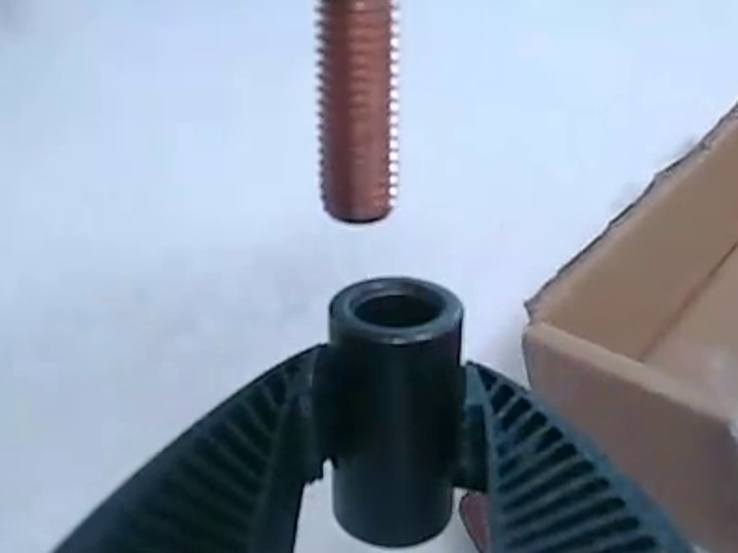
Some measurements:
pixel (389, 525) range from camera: 4.9 inches.
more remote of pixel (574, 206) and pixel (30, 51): Pixel (30, 51).
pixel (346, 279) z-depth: 10.2 inches.
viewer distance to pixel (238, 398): 4.4 inches.
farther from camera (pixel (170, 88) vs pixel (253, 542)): Pixel (170, 88).
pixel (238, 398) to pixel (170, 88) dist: 12.2 inches.
